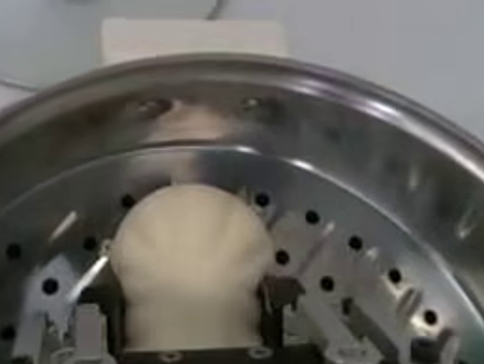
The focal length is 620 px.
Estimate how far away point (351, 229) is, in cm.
27.9
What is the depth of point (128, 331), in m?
0.219
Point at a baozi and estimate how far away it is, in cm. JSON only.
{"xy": [190, 265], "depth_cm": 22.3}
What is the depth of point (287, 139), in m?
0.265
